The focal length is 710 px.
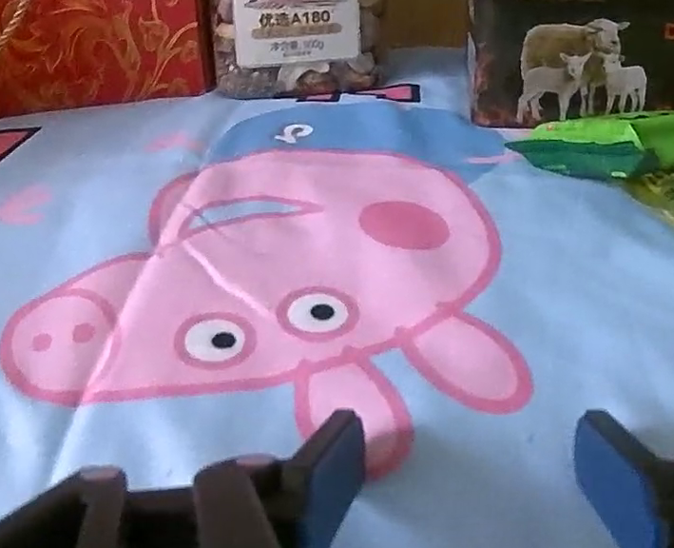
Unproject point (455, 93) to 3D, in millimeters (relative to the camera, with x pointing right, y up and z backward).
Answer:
(59, 92, -351)

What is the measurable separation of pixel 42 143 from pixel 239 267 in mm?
168

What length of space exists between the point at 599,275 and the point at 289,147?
0.484 ft

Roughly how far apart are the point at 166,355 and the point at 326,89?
208 mm

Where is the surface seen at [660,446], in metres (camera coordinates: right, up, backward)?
(0.077, -0.043, -0.156)

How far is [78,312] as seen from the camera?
219 mm

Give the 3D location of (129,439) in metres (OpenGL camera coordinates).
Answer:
(-0.055, -0.042, -0.175)

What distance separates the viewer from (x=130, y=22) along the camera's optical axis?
35.4 cm

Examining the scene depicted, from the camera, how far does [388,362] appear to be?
0.625 ft

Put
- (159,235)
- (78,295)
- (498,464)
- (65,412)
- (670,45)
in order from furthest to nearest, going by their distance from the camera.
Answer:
(670,45)
(159,235)
(78,295)
(65,412)
(498,464)

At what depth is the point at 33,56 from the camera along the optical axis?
36.3 cm

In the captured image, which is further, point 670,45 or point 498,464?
point 670,45

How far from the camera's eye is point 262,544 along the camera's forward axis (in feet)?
0.26

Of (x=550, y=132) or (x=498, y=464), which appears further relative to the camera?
(x=550, y=132)

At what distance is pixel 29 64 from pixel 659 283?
0.34 m

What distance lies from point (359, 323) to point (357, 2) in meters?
0.20

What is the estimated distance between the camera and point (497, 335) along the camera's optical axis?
0.19 m

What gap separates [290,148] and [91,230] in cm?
9.2

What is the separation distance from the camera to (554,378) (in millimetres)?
179

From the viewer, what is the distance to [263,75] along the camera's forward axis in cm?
35.8

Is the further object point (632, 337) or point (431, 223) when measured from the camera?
point (431, 223)

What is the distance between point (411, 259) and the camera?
0.749ft

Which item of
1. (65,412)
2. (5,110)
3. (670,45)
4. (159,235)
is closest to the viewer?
(65,412)
